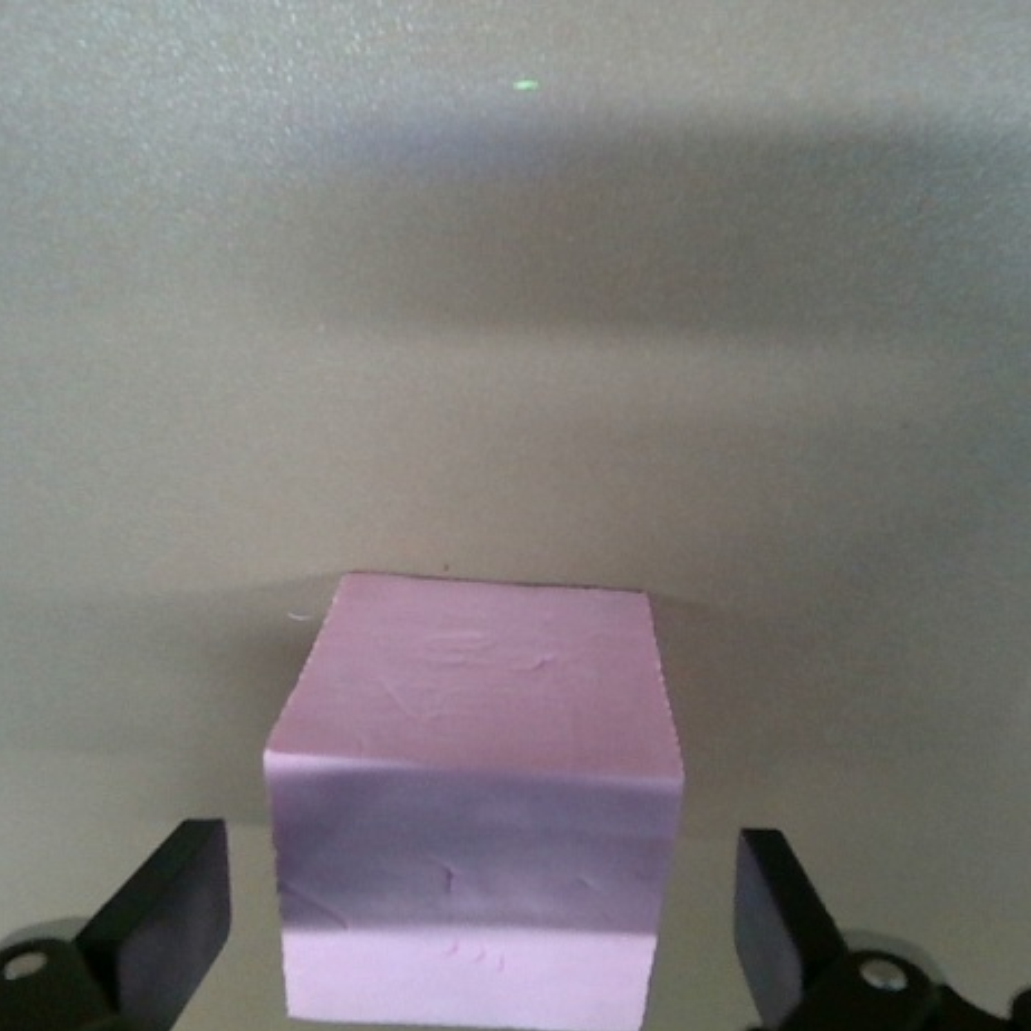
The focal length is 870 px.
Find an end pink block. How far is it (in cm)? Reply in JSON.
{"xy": [474, 771], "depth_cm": 13.0}
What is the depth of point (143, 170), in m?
0.148
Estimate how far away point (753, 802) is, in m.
0.208
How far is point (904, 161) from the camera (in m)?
0.149
